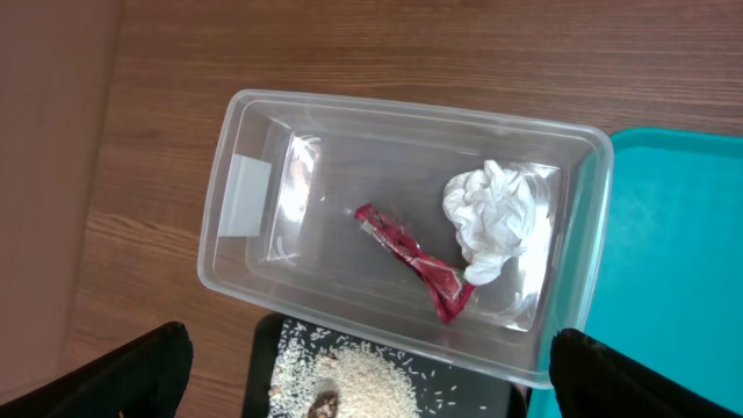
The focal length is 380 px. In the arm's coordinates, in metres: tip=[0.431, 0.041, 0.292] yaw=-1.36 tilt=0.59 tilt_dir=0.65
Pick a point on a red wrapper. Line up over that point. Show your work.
Red wrapper: pixel (449, 289)
Going straight down, the gripper lands at: (450, 266)
Gap right in the picture ≈ -0.001 m
Gap up in the picture ≈ -0.022 m
Picture right, in the arm's axes = (cos(yaw), sin(yaw)) = (cos(-1.36), sin(-1.36)) = (0.209, -0.978)
Picture up, in the arm's axes = (-sin(yaw), cos(yaw)) = (0.978, 0.209)
Move = gap right × picture right + gap up × picture up = -0.001 × (0.209, -0.978) + (-0.022) × (0.978, 0.209) = (-0.022, -0.004) m
Target = tip + move = (0.431, 0.041) + (-0.022, -0.004) = (0.409, 0.037) m
Length of the move = √((-0.022)² + (-0.004)²) = 0.022 m
Lined up already (within 0.02 m)? 0.022 ≥ 0.02, so no
